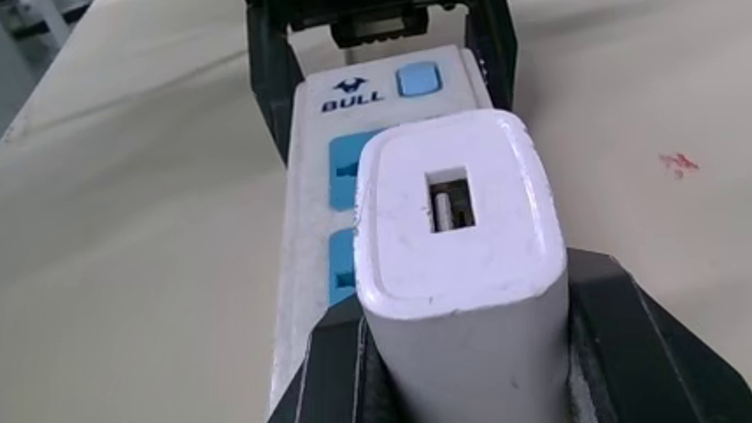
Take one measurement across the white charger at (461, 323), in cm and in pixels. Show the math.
True size ≈ 2.1 cm
Endpoints: (372, 330), (566, 317)
Apparent size = √((566 − 372)² + (330 − 317)²) = 194 px
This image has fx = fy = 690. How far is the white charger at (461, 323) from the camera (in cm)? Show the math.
Distance = focal length × true size ÷ apparent size = 690 × 2.1 ÷ 194 = 7.5 cm
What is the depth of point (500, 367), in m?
0.075
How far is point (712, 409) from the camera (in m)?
0.063
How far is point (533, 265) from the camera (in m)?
0.073
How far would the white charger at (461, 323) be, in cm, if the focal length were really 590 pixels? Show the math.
Distance = focal length × true size ÷ apparent size = 590 × 2.1 ÷ 194 = 6.4 cm
